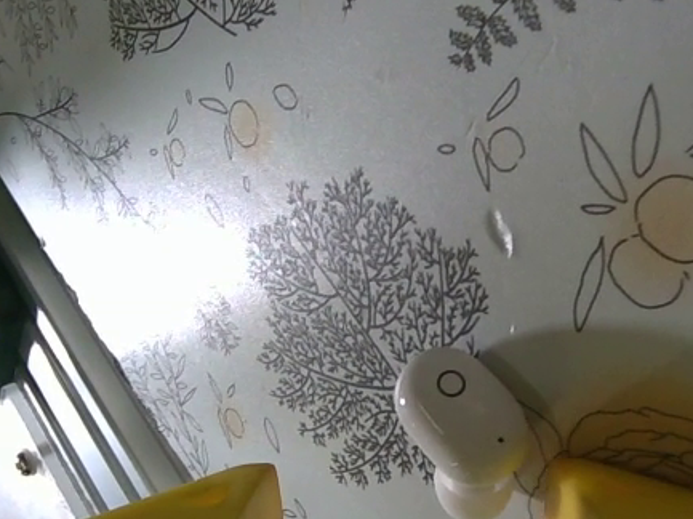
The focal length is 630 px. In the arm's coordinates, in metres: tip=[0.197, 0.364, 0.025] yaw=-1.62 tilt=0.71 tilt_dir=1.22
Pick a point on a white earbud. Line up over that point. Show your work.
White earbud: at (460, 414)
Where the gripper would land: (437, 473)
Error right in the picture ≈ 0.005 m
Error up in the picture ≈ 0.012 m
Picture right, in the arm's axes = (cos(yaw), sin(yaw)) = (cos(-1.62), sin(-1.62)) = (-0.049, -0.999)
Picture up, in the arm's axes = (-sin(yaw), cos(yaw)) = (0.999, -0.049)
Move = error right · picture right + error up · picture up = 0.005 · (-0.049, -0.999) + 0.012 · (0.999, -0.049) = (0.012, -0.006) m
Goal = tip + move = (0.197, 0.364) + (0.012, -0.006) = (0.209, 0.358) m
Distance to move = √(0.012² + (-0.006)²) = 0.013 m
Lined up before the move (within 0.02 m)? 0.013 < 0.02, so yes
